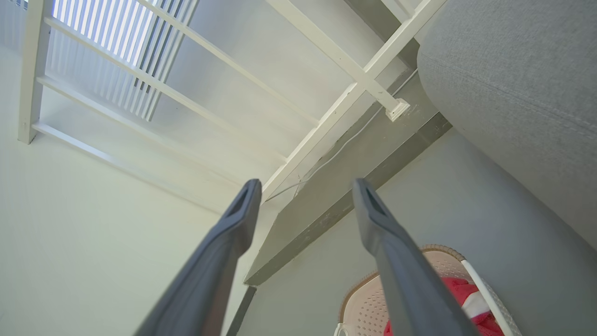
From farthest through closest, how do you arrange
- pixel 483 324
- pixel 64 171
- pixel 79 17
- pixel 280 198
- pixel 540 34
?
pixel 280 198, pixel 64 171, pixel 79 17, pixel 483 324, pixel 540 34

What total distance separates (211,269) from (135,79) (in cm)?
91.7

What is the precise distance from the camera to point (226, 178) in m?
0.90

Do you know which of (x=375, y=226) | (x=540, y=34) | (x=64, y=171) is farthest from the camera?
(x=64, y=171)

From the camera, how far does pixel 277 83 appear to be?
3.072ft

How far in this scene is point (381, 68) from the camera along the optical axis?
0.68 metres

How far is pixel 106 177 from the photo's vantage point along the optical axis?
0.86 metres

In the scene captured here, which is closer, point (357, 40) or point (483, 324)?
point (483, 324)

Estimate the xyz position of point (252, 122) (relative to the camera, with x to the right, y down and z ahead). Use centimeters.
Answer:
(-20.0, -20.8, 103.3)

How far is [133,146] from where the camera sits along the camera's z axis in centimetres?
90.7

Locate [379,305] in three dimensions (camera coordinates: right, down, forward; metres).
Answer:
(0.180, 0.298, 0.489)

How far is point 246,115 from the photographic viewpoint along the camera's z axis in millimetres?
1016

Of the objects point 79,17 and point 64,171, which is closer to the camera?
point 79,17

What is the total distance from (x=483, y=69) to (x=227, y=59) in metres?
0.62

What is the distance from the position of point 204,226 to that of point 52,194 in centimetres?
54.5

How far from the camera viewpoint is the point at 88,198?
835 mm

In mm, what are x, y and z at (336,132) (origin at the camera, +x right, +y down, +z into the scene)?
(184, -161, 1044)

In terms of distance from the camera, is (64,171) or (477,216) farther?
(64,171)

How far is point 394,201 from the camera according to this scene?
0.68 m

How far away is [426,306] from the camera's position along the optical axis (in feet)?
0.18

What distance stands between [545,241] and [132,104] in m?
1.17

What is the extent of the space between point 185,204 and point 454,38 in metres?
1.03

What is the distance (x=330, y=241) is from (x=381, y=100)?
0.52 m
